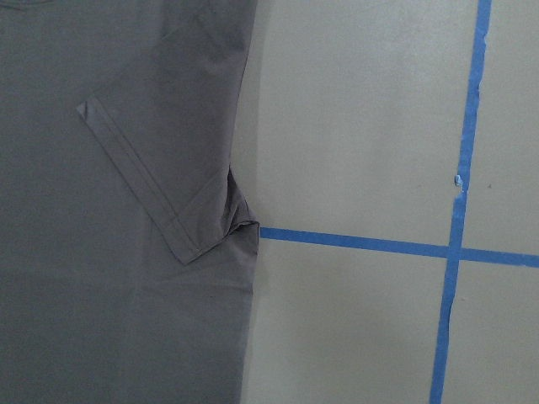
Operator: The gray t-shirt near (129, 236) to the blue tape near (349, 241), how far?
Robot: Approx. 7.8 inches
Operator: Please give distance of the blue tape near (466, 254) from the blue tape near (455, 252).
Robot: Approx. 0.4 inches
